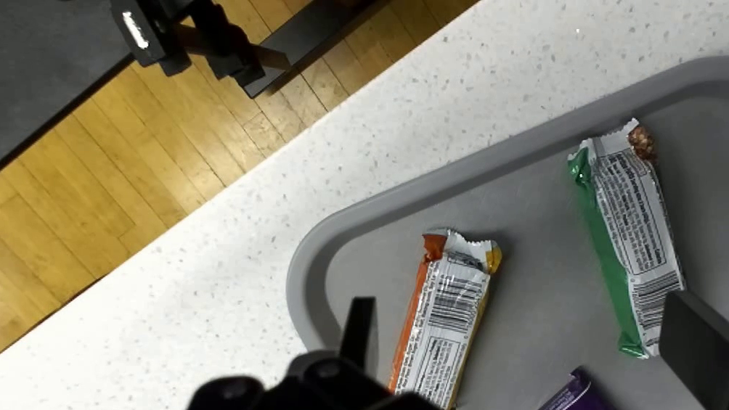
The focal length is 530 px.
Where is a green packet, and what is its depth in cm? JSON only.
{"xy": [613, 175], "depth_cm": 28.2}
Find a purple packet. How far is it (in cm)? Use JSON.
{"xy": [578, 408], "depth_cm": 32.8}
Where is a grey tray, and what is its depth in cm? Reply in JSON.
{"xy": [720, 107], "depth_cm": 28.7}
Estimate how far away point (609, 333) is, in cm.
33.0
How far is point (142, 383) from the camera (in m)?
0.356
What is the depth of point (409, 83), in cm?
29.2
